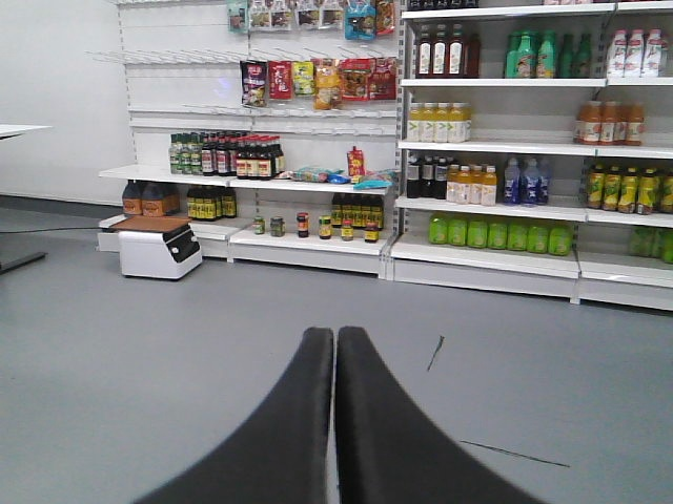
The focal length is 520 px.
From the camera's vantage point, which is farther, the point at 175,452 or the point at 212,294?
the point at 212,294

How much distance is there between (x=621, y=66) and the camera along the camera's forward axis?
226.4 cm

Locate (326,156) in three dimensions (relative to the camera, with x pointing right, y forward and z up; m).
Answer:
(-0.046, 3.102, 0.476)

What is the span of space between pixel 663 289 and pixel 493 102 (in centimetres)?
117.9

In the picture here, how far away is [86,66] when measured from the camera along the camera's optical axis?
347.5cm

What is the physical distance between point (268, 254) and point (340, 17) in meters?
1.353

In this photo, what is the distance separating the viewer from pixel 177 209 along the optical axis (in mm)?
3468

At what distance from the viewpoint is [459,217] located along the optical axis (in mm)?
2739

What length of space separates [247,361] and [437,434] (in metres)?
1.961

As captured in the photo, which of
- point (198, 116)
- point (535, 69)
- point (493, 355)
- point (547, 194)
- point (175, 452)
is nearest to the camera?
point (175, 452)

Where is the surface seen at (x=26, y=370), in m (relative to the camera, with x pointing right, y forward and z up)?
(-1.116, 1.913, -0.487)

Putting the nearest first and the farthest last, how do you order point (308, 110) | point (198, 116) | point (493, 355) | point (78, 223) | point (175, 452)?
point (175, 452), point (493, 355), point (308, 110), point (198, 116), point (78, 223)

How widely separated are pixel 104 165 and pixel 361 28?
207.5cm

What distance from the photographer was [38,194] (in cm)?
400.1

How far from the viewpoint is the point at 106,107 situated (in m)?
3.526

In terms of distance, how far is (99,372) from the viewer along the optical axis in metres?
1.895

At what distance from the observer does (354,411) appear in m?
0.082

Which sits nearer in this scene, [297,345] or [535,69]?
[297,345]

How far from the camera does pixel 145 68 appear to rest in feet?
10.816

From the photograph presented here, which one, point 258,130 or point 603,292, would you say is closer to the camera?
point 603,292

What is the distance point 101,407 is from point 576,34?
8.295 feet

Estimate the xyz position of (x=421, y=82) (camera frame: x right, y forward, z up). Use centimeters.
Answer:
(42.0, 251.7, 74.6)

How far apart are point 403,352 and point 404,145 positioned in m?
1.078
